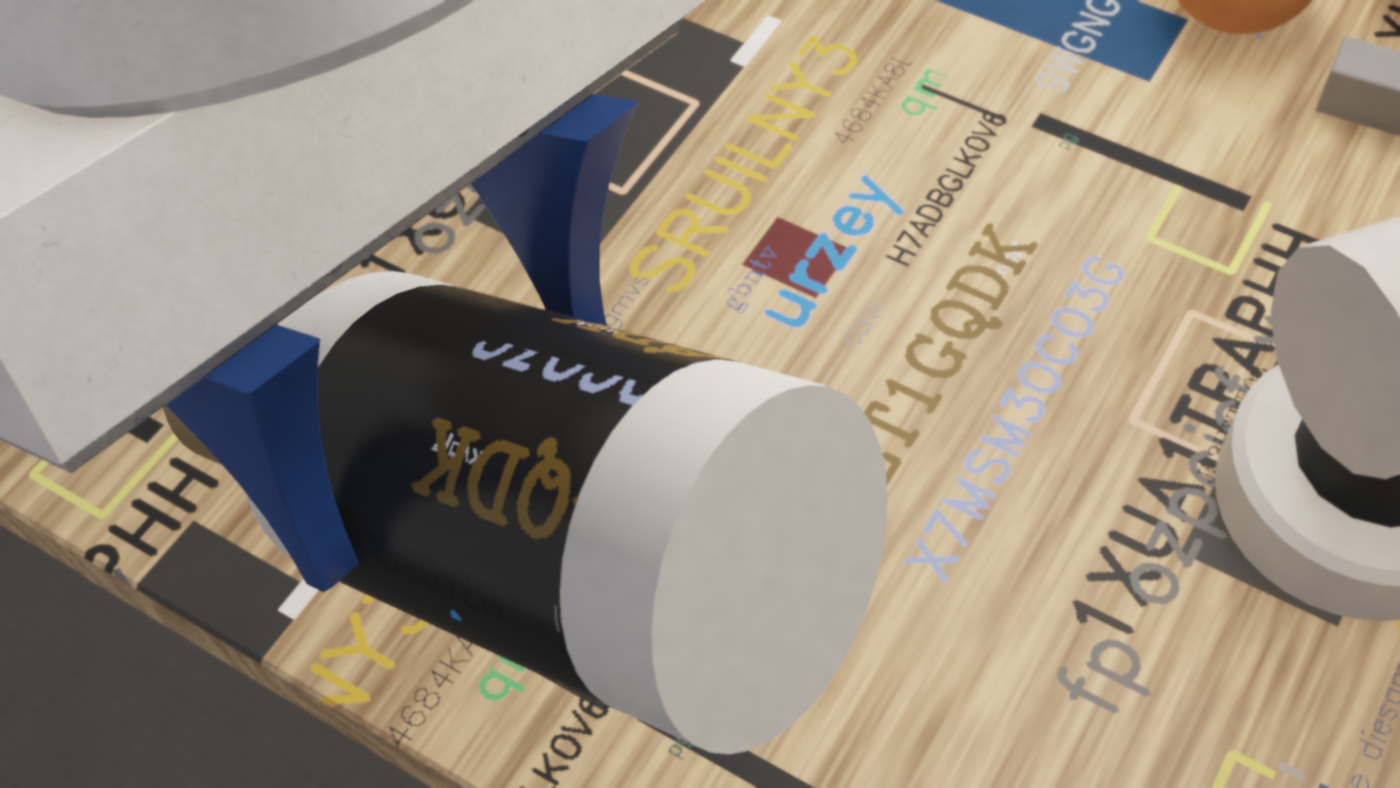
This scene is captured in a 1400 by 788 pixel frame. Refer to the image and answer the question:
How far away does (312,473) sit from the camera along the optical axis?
0.215m

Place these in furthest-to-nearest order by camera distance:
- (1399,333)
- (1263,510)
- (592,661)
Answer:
(1263,510)
(1399,333)
(592,661)

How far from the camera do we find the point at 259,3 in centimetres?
16.6

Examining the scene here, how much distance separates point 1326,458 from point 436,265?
1.214ft

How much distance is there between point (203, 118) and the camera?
179 millimetres

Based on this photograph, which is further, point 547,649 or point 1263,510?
point 1263,510

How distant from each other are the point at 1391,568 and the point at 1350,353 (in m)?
0.099

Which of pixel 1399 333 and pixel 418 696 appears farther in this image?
pixel 418 696

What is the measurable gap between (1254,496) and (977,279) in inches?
6.21

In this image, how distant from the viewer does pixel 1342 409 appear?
54.5 centimetres

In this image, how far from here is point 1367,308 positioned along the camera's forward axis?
0.515m

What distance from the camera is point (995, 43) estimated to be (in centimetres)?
78.7

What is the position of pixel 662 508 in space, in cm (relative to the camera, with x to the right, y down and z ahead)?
(-0.4, 1.3, 19.2)

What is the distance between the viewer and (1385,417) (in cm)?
52.3

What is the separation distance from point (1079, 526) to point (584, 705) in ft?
0.662

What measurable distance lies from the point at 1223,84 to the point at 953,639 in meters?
0.320

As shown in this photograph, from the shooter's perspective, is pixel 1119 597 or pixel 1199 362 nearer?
pixel 1119 597

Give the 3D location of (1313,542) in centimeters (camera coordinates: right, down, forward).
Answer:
(22.0, 5.3, 59.1)

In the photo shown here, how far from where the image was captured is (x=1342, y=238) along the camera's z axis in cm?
53.2

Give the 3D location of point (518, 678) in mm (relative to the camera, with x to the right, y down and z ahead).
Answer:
(-67, 104, 606)

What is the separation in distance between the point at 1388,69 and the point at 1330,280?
0.254 m

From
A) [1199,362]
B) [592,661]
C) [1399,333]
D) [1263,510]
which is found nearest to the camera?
[592,661]

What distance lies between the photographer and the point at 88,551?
64.1 cm
